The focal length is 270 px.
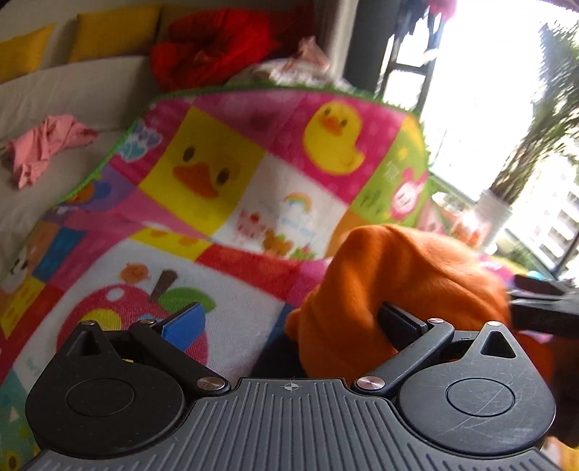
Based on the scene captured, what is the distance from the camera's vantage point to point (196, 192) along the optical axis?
19.01 inches

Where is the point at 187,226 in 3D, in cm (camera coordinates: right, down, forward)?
(-17.7, -2.2, 45.0)

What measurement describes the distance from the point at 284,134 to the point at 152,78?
697mm

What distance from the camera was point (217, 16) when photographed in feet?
2.122

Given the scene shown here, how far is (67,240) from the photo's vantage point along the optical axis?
29.1 centimetres

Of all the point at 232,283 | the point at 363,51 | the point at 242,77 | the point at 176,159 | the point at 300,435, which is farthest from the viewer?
the point at 363,51

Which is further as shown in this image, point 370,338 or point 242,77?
point 242,77

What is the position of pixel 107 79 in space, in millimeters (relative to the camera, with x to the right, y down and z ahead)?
(-657, -577, 680)

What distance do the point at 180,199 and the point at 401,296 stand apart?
1.477ft

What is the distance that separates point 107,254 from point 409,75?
3183 mm

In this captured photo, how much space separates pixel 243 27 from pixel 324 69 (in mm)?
304

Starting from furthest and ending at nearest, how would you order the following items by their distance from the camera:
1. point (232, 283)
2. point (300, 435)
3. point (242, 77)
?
point (242, 77) > point (232, 283) > point (300, 435)

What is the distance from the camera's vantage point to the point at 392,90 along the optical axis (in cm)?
263.6

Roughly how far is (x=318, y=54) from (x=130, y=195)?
65.9 cm

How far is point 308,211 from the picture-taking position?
0.478m

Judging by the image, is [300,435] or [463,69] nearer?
[300,435]

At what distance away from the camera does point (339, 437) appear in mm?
44

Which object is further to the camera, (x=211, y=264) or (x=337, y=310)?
(x=211, y=264)

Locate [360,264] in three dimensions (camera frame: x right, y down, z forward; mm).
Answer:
(33, 12, 124)

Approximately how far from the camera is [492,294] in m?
0.109

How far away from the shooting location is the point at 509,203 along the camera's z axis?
130.3cm

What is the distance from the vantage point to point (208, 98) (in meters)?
0.447

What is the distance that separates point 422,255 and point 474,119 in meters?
2.578
